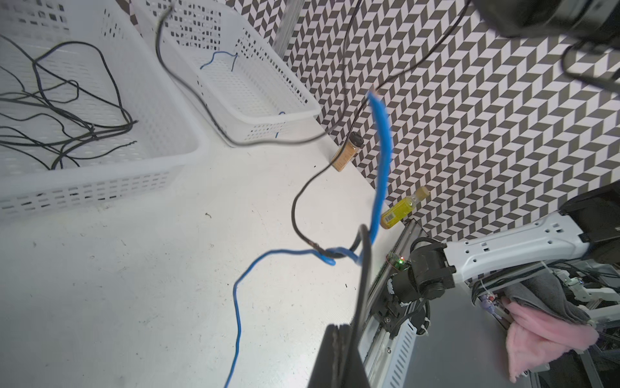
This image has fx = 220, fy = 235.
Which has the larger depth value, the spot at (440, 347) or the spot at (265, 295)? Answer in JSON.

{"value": "spot at (440, 347)"}

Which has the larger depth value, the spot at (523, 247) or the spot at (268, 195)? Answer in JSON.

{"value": "spot at (268, 195)"}

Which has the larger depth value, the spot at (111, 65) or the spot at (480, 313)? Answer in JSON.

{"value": "spot at (480, 313)"}

